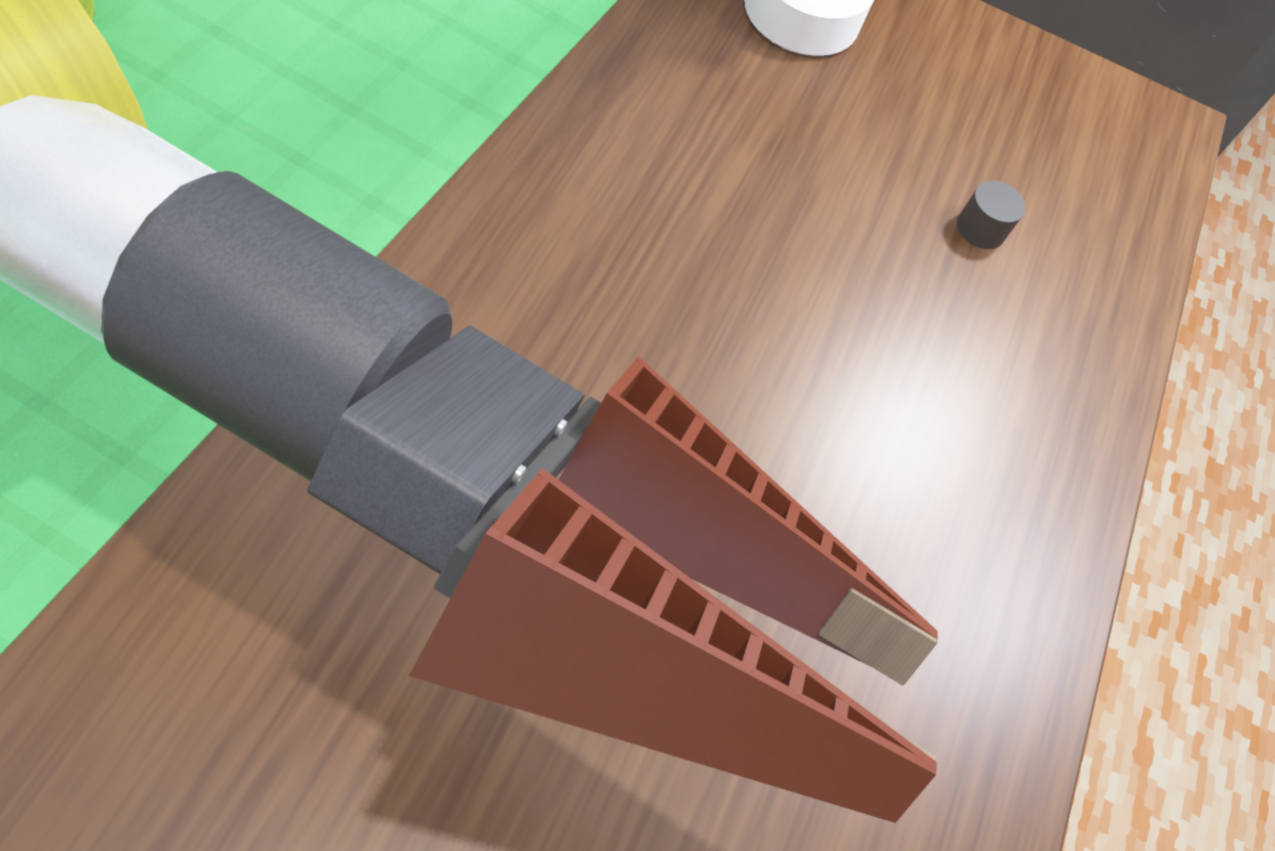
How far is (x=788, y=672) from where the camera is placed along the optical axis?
267mm

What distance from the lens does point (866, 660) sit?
32.6cm

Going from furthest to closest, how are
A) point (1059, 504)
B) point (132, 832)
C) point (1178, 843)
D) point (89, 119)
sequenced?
point (1178, 843) > point (1059, 504) > point (132, 832) > point (89, 119)

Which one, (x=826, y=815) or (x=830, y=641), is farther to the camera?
(x=826, y=815)

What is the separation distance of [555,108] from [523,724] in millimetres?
326

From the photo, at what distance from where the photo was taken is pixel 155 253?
27.8cm

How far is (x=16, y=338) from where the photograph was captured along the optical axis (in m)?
0.486

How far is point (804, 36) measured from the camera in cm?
65.4

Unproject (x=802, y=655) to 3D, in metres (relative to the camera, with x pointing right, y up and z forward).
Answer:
(0.069, -0.096, 0.485)

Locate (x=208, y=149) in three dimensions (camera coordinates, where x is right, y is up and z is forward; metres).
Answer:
(-0.204, 0.131, 0.553)

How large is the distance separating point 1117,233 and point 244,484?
478 millimetres

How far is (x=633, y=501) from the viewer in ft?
1.082

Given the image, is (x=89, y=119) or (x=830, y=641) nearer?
(x=89, y=119)

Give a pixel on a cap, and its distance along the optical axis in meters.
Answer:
[990, 214], 0.603 meters

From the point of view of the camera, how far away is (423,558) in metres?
0.271

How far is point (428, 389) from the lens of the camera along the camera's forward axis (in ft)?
0.955

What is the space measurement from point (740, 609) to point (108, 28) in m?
0.420

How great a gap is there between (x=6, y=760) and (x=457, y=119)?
0.355 metres
